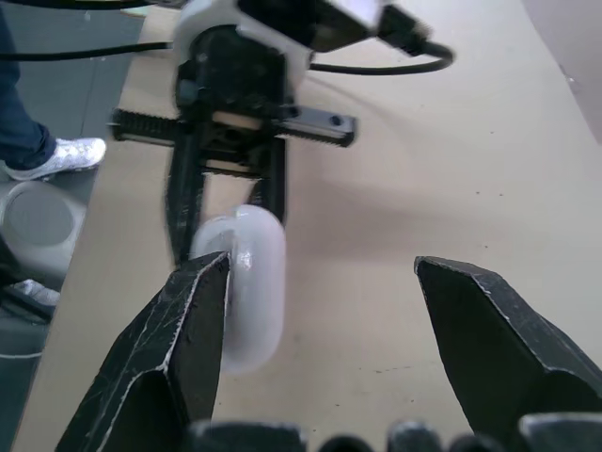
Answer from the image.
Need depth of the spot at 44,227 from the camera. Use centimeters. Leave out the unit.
33.9
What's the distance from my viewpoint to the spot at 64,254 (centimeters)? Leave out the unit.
34.7
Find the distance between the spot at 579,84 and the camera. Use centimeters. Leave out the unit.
33.5
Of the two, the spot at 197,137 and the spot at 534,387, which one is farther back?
spot at 197,137
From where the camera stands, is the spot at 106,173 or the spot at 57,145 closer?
spot at 106,173
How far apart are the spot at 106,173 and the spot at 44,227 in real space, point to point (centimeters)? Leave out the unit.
17.2
